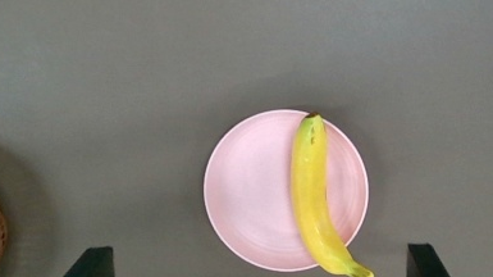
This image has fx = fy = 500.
**Question:** Estimate depth: the banana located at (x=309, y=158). In cm, please. Digits only.
**Answer:** 56.8

**Question:** Where is the banana left-right relative to the gripper fingers, and how far? In cm, please. Digits only. Use signs: + is left.
**Answer:** -3.2

